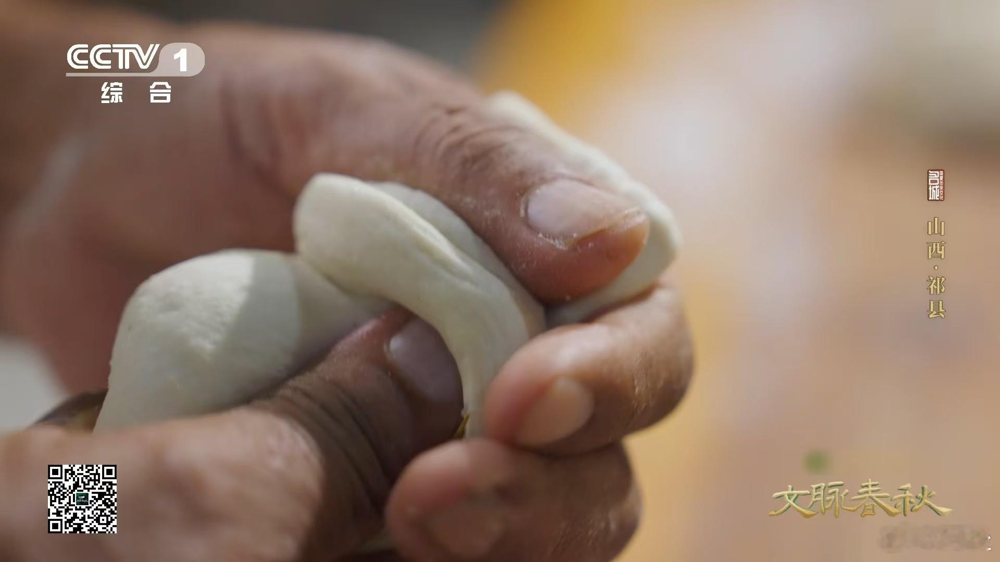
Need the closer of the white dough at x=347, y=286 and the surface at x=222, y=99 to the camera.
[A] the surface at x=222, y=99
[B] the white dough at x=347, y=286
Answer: [B]
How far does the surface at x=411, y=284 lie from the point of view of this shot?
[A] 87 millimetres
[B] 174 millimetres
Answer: [B]
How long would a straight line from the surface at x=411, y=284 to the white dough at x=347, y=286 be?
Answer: 15 millimetres
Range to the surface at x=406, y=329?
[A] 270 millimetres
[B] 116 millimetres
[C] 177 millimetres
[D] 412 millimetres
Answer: [C]
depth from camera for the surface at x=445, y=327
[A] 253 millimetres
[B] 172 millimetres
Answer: [B]
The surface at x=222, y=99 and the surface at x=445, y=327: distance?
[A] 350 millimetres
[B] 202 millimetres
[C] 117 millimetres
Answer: [C]
